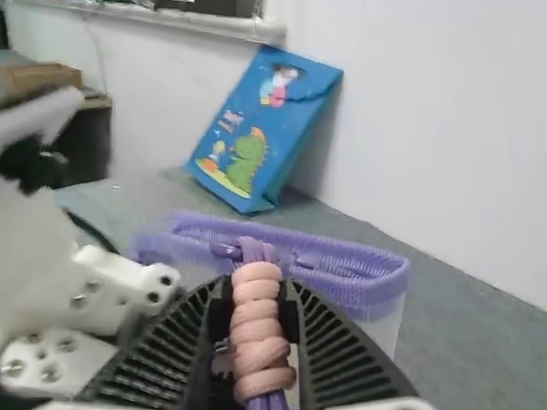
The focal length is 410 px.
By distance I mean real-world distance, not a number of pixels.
direct distance the spot at pixel x=307, y=318–the spot at pixel x=412, y=66: 0.517 metres.
nearer the camera, the spot at pixel x=307, y=318 or the spot at pixel x=487, y=125: The spot at pixel x=307, y=318.
distance camera to the spot at pixel x=459, y=194: 0.536 metres.
distance between the spot at pixel x=524, y=34 and the spot at pixel x=487, y=125: 0.104 metres.
camera-to-spot at pixel x=431, y=348 distance: 0.418 metres.
depth at the spot at pixel x=412, y=66: 0.542 metres.
range to the spot at pixel x=524, y=34: 0.440 metres.
measured depth of the spot at pixel x=102, y=69: 1.299 metres.
